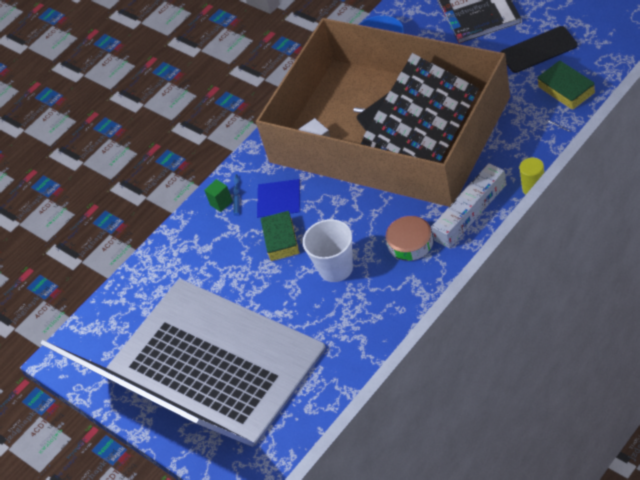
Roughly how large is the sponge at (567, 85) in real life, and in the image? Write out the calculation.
Physical size ≈ 10.0 cm
Endpoints: (546, 71), (587, 98)
Size in the image = √((587 − 546)² + (98 − 71)²) = 49 px
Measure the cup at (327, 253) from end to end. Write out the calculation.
Physical size ≈ 11.2 cm
Endpoints: (326, 220), (329, 281)
Size in the image = √((329 − 326)² + (281 − 220)²) = 61 px
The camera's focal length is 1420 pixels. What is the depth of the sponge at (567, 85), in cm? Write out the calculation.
Distance from the camera = focal length × physical size ÷ size in the image = 1420 × 10.0 ÷ 49 = 289.8 cm
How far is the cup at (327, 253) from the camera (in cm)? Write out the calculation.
Distance from the camera = focal length × physical size ÷ size in the image = 1420 × 11.2 ÷ 61 = 260.7 cm
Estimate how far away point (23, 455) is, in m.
3.500
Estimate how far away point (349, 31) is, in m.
2.887
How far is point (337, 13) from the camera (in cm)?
428.9
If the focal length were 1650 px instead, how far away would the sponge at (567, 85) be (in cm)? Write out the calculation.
Distance from the camera = focal length × physical size ÷ size in the image = 1650 × 10.0 ÷ 49 = 336.7 cm
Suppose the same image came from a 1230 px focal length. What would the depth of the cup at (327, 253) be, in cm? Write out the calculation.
Distance from the camera = focal length × physical size ÷ size in the image = 1230 × 11.2 ÷ 61 = 225.8 cm
